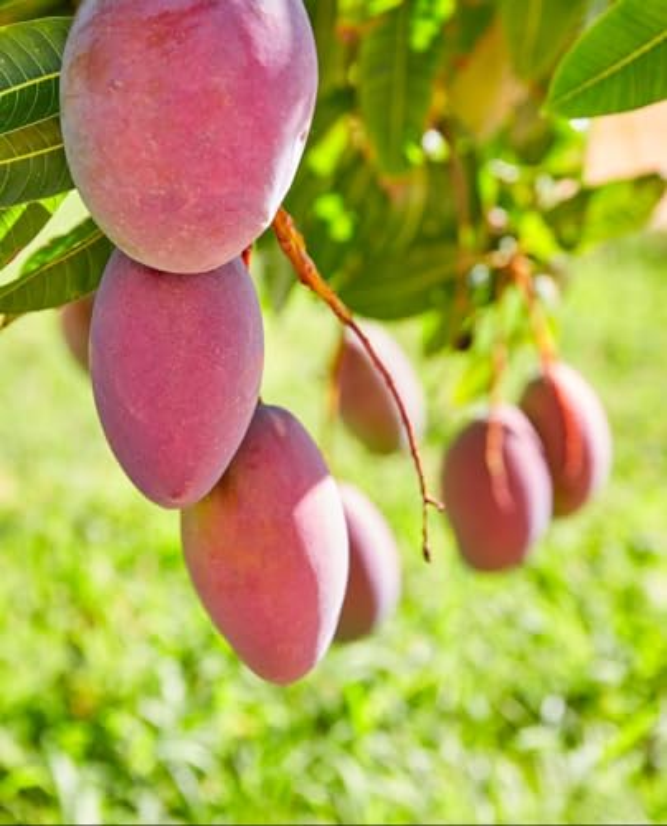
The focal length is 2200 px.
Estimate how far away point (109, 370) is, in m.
0.92
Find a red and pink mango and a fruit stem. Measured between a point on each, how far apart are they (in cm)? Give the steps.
Red and pink mango: at (271, 550), depth ≈ 100.1 cm
Fruit stem: at (349, 321), depth ≈ 94.6 cm
Gap across the image ≈ 10.8 cm
Depth gap = 100.1 − 94.6 = 5.5 cm
Straight-line distance = √(gap across the image² + depth gap²) = √(10.8² + 5.5²) = 12.1 cm
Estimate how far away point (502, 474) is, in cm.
143.5
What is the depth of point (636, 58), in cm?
98.9
